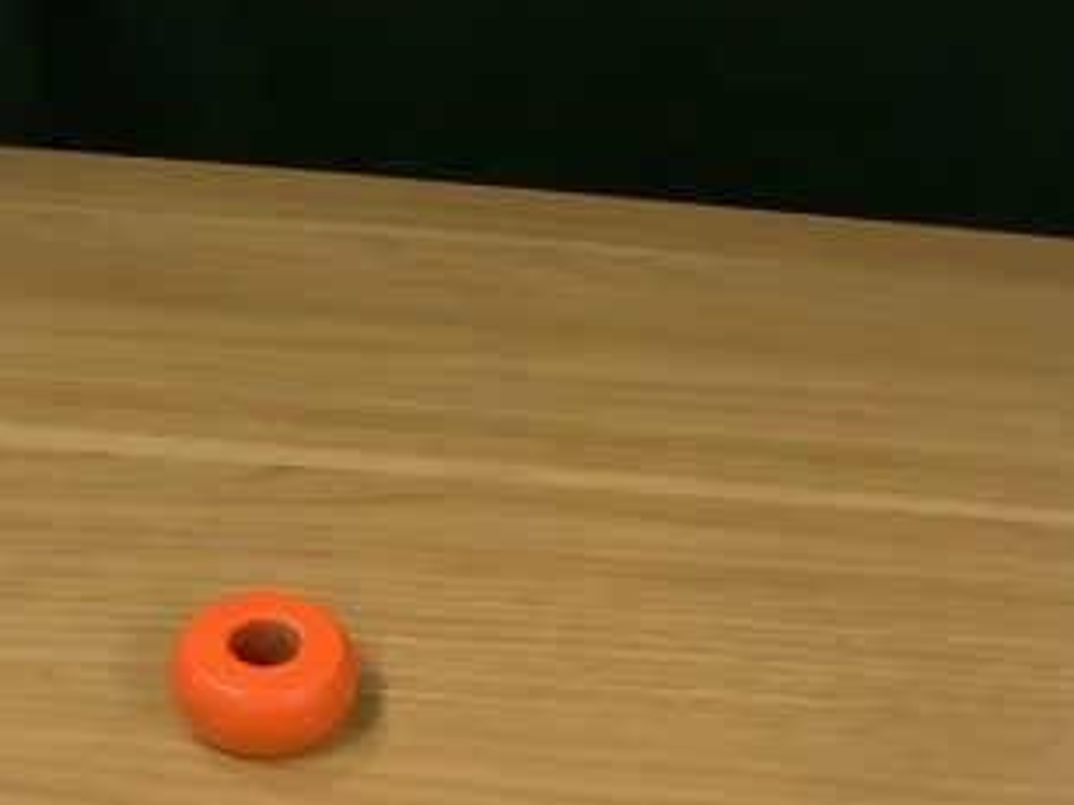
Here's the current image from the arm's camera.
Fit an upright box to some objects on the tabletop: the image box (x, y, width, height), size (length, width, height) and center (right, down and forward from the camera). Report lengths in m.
- red ring: [168, 592, 192, 168]; [0.042, 0.036, 0.020]; [-0.063, 0.067, 0.309] m

